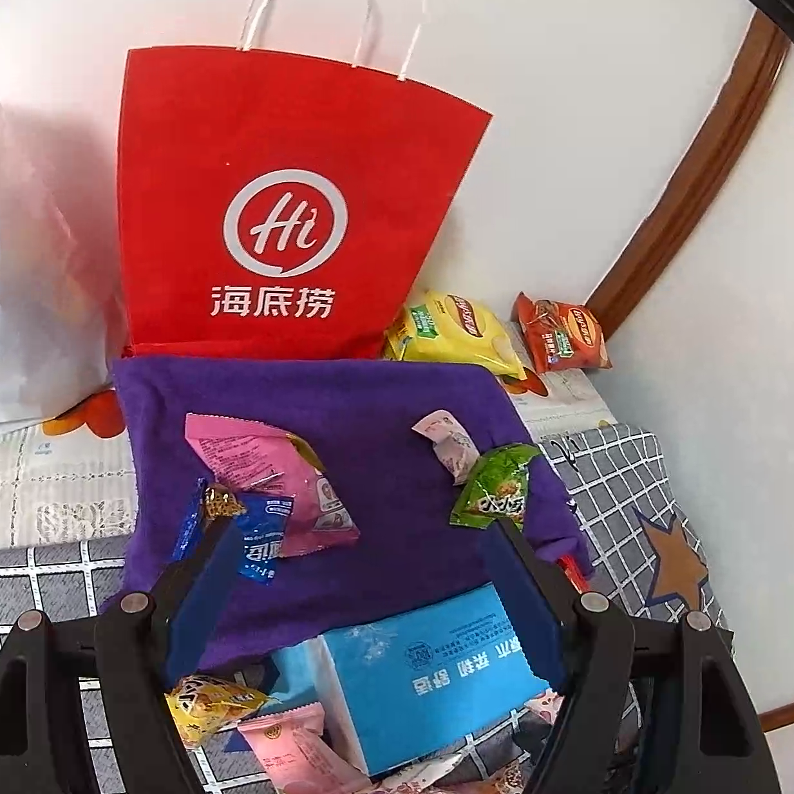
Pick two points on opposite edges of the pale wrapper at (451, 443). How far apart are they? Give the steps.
Actual size ≈ 3.6 cm
Edges: (436, 456), (467, 432)
Size in the image = sqrt((467 - 436)^2 + (456 - 432)^2) = 39 px
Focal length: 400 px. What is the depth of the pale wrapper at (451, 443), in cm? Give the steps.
Depth = focal length * actual size / size in the image = 400 * 3.6 / 39 = 36.9 cm
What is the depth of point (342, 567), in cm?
25.6
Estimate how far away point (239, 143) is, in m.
0.180
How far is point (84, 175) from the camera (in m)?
0.211
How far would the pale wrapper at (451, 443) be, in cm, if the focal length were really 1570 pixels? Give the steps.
Depth = focal length * actual size / size in the image = 1570 * 3.6 / 39 = 144.9 cm
